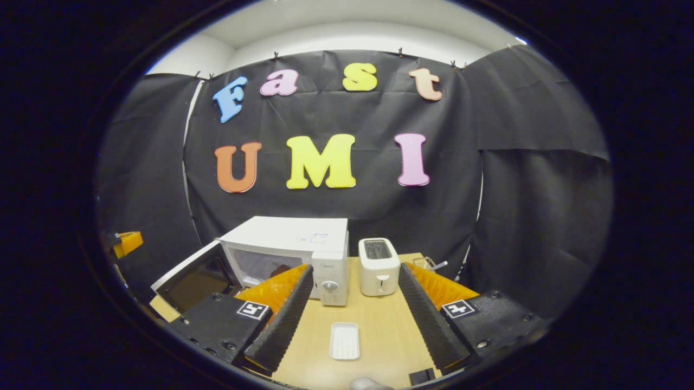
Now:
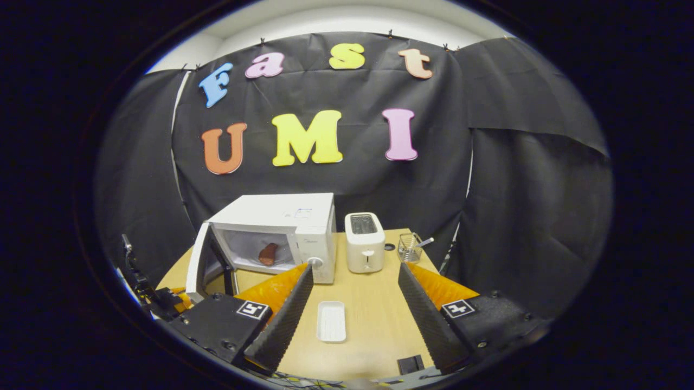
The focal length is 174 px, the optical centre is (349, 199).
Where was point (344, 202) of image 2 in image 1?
[358, 228]
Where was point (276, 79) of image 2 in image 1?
[290, 98]
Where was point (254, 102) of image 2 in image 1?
[268, 121]
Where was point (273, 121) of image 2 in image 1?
[288, 143]
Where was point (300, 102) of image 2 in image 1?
[315, 124]
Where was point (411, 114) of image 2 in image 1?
[422, 138]
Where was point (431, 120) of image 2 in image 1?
[442, 144]
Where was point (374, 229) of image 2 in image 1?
[388, 255]
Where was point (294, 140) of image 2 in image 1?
[308, 163]
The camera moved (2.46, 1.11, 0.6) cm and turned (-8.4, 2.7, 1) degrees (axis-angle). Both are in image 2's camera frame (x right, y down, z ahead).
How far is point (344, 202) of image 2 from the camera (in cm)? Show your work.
Same point in image 1: (358, 228)
Lens distortion: small
Without the rotation = (358, 228) rotated by (8.4, -2.7, -1) degrees = (350, 202)
Disparity in x = 350 − 344 = 6 px, too small to triangulate
Depth by eye ≈ 91.4 cm
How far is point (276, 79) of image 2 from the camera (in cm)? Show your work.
Same point in image 1: (290, 98)
Lens distortion: too large to triangulate
Depth by eye ≈ 65.9 cm
